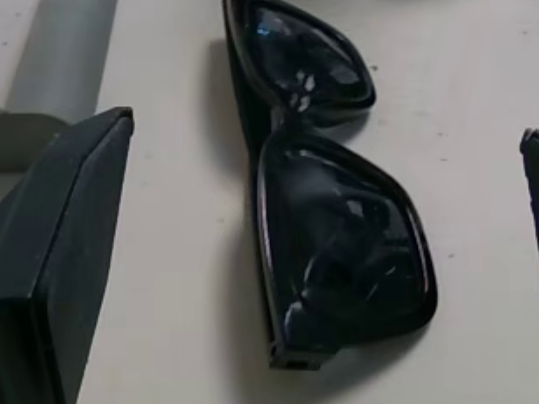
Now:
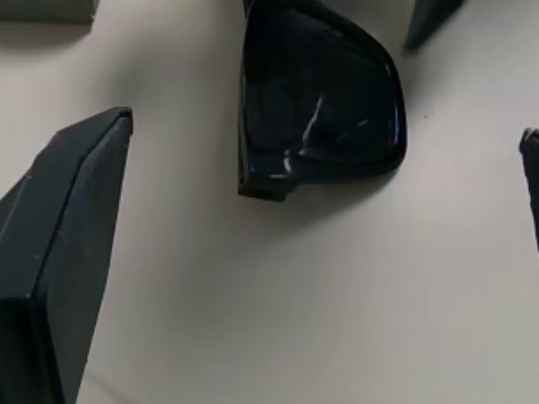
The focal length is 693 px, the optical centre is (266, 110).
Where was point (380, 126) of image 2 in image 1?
[409, 273]
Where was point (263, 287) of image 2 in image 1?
out of view
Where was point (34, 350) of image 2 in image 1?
on the gripper
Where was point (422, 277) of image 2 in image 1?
out of view
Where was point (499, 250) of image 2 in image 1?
out of view
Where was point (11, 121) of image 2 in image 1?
out of view
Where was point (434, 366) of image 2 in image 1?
out of view
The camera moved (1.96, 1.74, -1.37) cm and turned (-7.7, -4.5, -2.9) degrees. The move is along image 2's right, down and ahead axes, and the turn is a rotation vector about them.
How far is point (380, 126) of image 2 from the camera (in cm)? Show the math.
Match in image 1: (409, 273)
Lens distortion: small
Corrected for the turn = (409, 273) rotated by (7.7, 4.5, 2.9) degrees = (457, 188)
Disparity in x = 457 - 380 = 77 px
Pixels from centre = 457 - 266 = 191 px
Depth = (focal length * move right - pixels from centre * move ahead) / disparity = (693 * 1.96 - 191 * (-1.37)) / 77 = (1358.28 - (-261.67)) / 77 = 1619.95 / 77 = 21.0 cm
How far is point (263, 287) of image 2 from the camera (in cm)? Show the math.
Match in image 1: out of view, so can't triangulate
Depth ~ 18.6 cm
